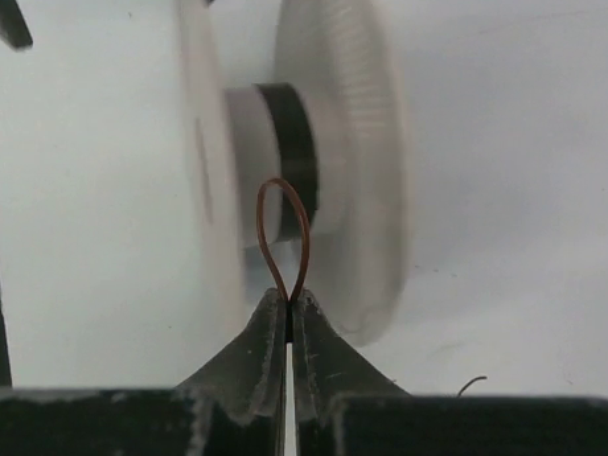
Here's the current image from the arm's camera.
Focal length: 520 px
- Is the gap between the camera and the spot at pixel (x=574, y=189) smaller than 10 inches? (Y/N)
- N
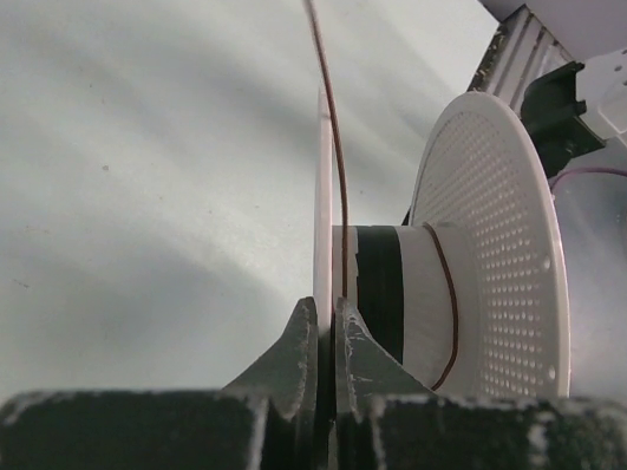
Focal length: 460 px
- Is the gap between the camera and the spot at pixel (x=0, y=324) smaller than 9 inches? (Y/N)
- N
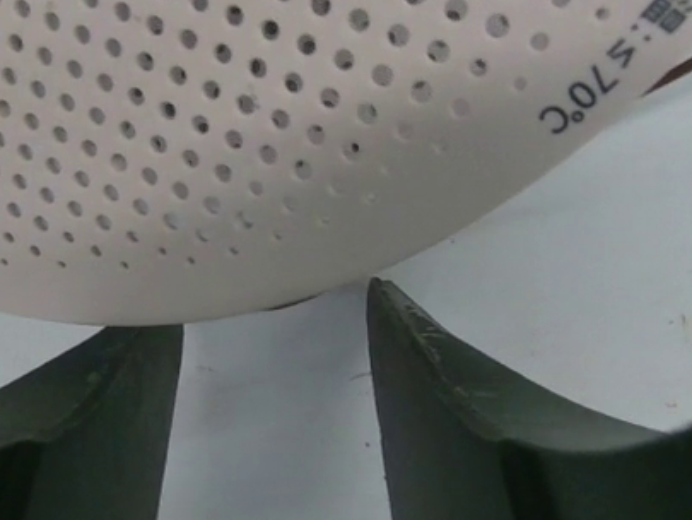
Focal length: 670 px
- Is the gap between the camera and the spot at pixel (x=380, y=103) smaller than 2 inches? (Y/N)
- N
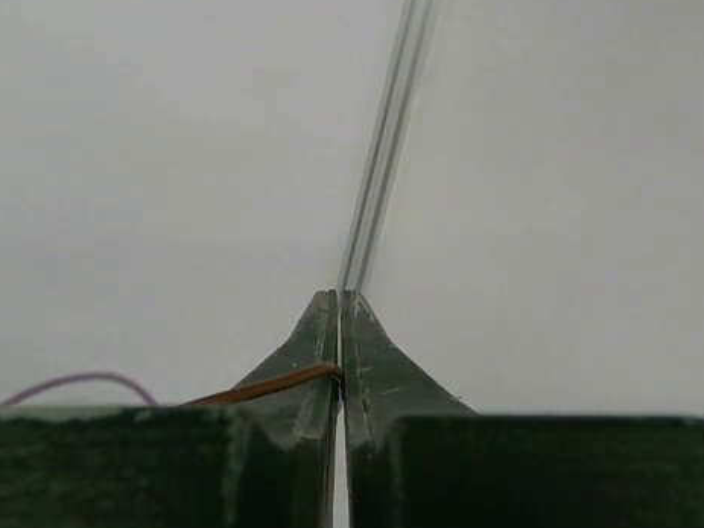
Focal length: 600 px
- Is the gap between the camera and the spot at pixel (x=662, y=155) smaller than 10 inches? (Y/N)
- N
